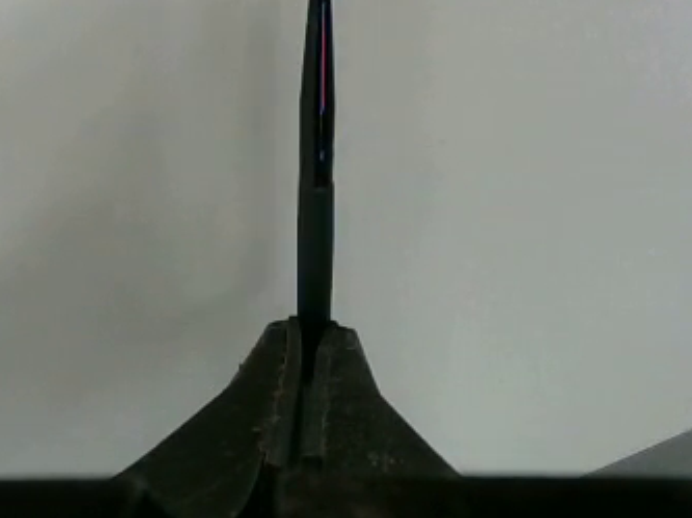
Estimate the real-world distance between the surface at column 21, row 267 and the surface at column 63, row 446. 52 millimetres
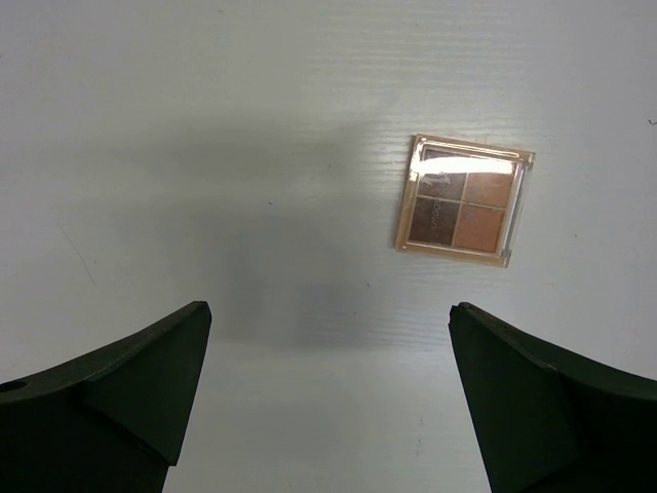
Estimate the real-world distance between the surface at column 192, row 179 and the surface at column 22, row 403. 194 millimetres
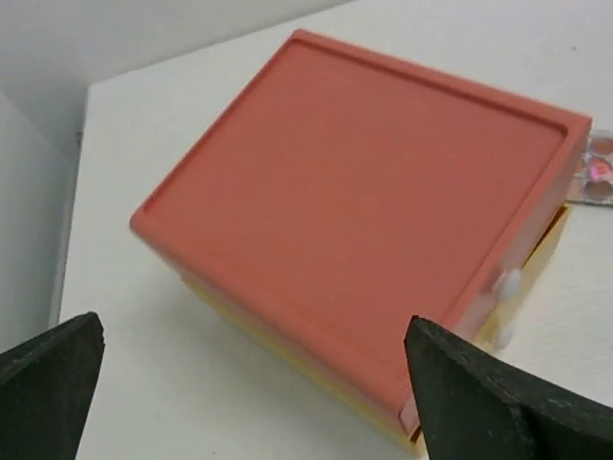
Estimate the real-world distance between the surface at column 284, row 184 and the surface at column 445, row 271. 107 millimetres
